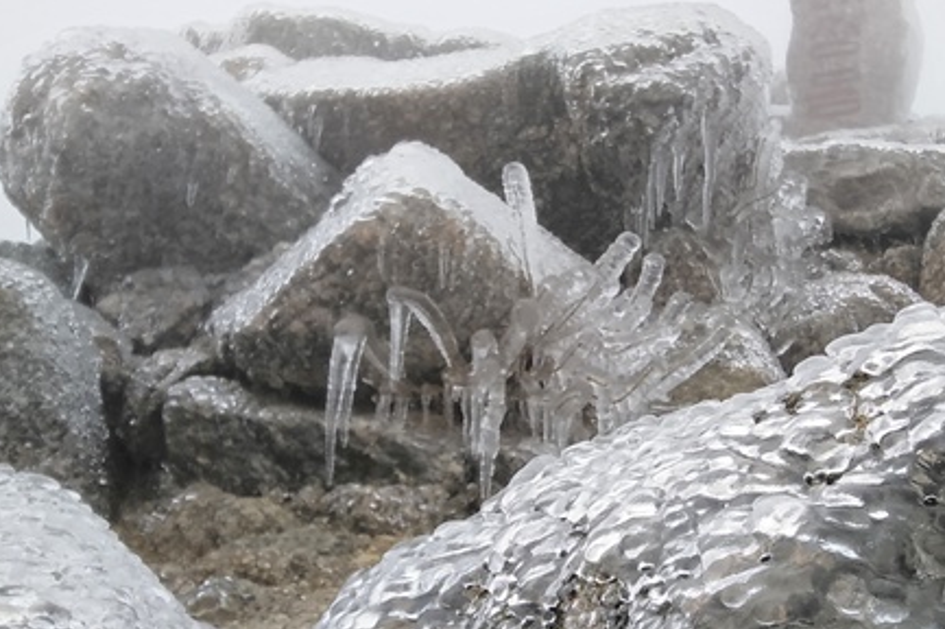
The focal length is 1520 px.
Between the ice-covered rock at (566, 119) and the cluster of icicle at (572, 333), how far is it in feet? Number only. 1.7
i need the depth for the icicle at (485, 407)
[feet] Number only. 7.0
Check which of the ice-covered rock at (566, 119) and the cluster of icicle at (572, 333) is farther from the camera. ice-covered rock
